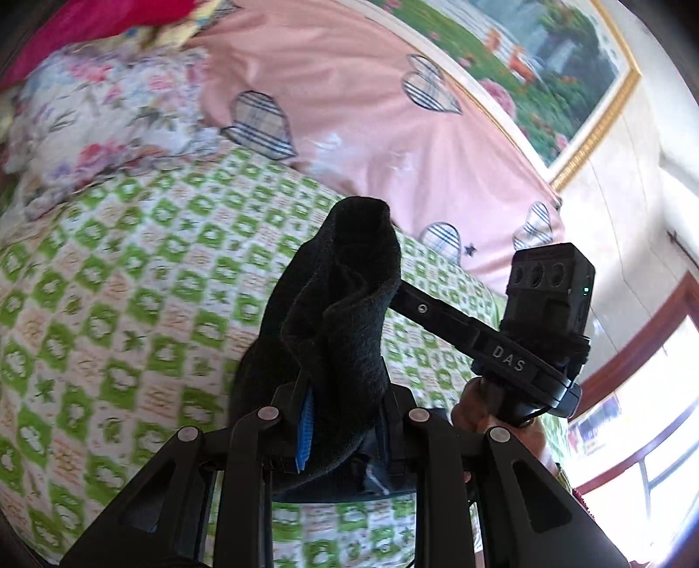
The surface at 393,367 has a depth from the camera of 0.402 m.
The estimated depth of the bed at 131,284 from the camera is 0.229 m.
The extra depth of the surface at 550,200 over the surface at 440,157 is 0.197 m.
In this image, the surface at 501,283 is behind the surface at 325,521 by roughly 0.639 m.
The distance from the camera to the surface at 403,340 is 0.476 m.
